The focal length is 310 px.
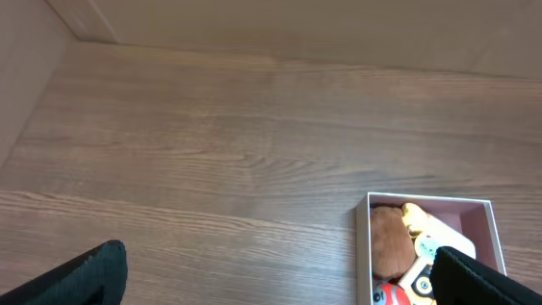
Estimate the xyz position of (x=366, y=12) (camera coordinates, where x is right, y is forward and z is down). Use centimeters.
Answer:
(17.8, 56.9, -26.2)

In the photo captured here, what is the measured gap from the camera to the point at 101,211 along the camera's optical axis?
584mm

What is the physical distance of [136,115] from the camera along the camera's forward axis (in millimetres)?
665

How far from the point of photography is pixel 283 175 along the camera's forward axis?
0.602 meters

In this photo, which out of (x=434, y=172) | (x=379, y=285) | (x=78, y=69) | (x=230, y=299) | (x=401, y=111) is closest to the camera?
(x=379, y=285)

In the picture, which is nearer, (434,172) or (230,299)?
(230,299)

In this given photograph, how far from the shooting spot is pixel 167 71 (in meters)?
0.710

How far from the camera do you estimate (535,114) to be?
2.091ft

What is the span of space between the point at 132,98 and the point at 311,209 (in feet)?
1.469

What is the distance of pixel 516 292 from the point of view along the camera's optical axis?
64 millimetres

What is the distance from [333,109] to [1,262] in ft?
2.181

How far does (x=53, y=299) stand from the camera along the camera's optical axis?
0.222ft

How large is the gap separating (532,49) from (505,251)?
1.319 ft

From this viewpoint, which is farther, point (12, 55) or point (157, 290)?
point (12, 55)

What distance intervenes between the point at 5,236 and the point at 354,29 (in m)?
0.751

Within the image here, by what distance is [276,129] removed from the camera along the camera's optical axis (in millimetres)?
643

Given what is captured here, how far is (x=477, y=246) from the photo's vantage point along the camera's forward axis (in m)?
0.486

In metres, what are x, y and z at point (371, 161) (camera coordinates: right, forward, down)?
(0.197, 0.607, 0.017)

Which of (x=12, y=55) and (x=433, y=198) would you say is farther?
(x=12, y=55)

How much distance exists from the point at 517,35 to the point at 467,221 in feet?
1.217

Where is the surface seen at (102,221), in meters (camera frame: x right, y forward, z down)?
(-0.304, 0.576, 0.125)

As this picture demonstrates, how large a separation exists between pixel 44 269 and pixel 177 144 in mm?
306

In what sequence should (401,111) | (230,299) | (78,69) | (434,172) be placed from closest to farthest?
(230,299), (434,172), (401,111), (78,69)
